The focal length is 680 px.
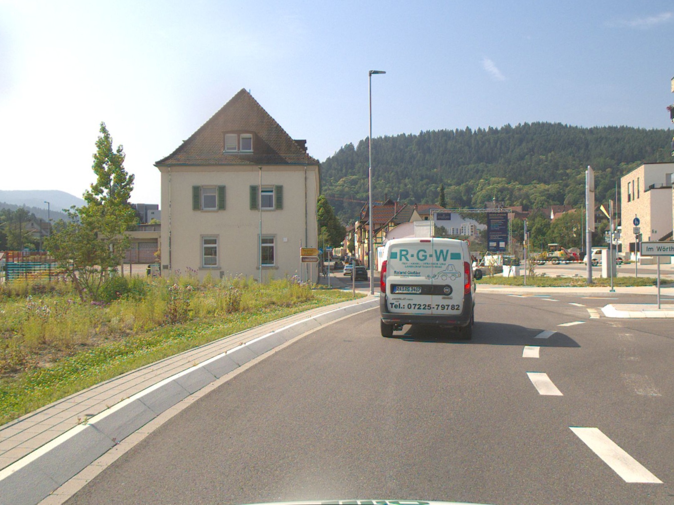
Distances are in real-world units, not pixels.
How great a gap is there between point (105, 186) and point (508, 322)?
1654cm

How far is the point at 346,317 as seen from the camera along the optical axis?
17242 millimetres

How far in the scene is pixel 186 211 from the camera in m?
50.1

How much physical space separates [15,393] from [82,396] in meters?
2.06

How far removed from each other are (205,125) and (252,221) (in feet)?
27.2

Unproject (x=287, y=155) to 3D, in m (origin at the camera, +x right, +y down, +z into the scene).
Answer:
(-3.68, -6.89, 50.48)

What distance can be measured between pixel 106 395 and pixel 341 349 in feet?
17.5

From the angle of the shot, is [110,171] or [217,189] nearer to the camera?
[110,171]

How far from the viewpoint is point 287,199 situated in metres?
50.2

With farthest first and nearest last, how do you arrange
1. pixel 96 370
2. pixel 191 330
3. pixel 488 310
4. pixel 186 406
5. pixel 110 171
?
1. pixel 110 171
2. pixel 488 310
3. pixel 191 330
4. pixel 96 370
5. pixel 186 406

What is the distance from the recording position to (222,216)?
5013 centimetres

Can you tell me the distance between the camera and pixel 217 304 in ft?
65.0

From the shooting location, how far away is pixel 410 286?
40.0 feet

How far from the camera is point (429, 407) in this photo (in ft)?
22.5

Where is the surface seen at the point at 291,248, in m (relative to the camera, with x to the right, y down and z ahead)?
(-3.39, -0.25, 50.23)

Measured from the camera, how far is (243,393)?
7.47 metres

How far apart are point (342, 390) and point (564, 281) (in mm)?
30657

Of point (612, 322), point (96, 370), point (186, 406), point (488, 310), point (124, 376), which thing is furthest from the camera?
point (488, 310)

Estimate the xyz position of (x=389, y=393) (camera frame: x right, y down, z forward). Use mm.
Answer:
(575, 1484, 7497)

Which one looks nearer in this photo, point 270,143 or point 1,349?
point 1,349

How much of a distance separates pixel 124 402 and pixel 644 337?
10.8 meters

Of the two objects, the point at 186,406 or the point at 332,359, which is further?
the point at 332,359

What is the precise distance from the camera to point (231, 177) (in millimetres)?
50162
